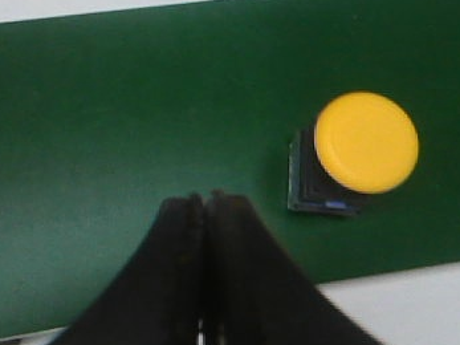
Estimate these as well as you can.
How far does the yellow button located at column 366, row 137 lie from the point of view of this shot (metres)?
Around 0.249 metres.
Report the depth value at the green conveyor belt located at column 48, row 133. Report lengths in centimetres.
About 30.3 centimetres.
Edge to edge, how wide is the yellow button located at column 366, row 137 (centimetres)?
Probably around 3.9 centimetres.
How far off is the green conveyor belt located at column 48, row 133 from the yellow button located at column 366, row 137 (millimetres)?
I get 145 millimetres.
